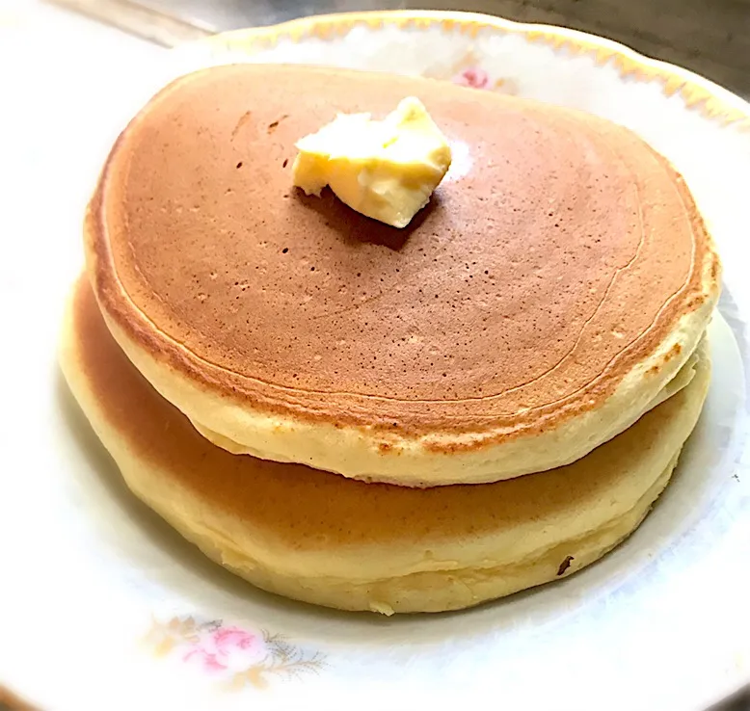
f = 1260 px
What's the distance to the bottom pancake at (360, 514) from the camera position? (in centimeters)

26.6 cm

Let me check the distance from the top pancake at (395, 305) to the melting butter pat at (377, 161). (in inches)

1.3 in

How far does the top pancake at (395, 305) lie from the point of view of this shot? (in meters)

0.268 m

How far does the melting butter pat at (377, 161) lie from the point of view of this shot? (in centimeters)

27.1 cm

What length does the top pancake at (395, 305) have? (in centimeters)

13.5 cm

